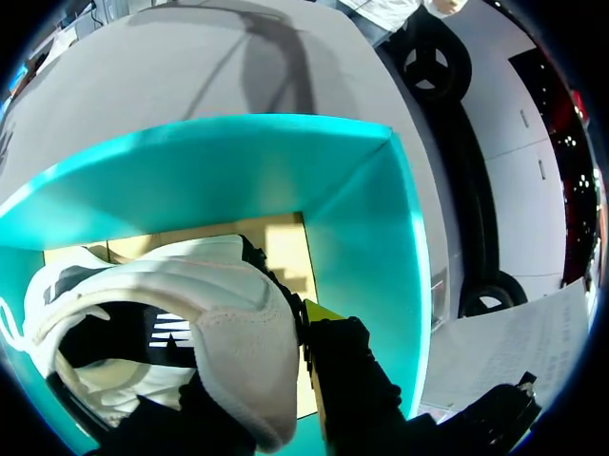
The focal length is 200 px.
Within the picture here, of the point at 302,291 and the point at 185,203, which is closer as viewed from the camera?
the point at 185,203

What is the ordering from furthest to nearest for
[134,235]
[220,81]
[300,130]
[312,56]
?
[312,56] > [220,81] > [134,235] > [300,130]

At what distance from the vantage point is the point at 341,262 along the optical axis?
14.9 cm

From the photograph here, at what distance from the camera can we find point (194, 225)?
0.546ft

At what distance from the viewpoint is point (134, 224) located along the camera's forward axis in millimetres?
120

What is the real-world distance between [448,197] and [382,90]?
1756 mm

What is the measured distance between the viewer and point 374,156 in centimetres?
9.6

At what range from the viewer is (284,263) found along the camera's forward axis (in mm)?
199

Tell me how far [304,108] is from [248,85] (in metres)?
0.08

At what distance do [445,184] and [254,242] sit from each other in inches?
79.10

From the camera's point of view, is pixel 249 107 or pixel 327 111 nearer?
pixel 249 107

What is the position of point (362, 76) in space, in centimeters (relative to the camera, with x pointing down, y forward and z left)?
(-28.6, 28.8, -12.2)

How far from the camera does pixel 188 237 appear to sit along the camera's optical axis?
17.2 centimetres

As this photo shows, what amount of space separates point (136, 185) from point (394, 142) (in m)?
0.12

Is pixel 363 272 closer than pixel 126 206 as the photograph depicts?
No

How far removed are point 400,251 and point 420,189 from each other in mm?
264

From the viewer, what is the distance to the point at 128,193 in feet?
0.24

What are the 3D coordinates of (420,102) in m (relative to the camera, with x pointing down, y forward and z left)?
(-1.400, 1.616, -1.364)

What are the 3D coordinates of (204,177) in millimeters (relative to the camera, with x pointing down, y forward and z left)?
(-24, 86, 44)

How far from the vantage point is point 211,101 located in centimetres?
19.5

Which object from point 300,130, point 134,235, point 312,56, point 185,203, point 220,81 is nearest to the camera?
point 300,130

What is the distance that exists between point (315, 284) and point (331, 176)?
121 mm

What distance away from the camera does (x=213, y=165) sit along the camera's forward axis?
78 mm
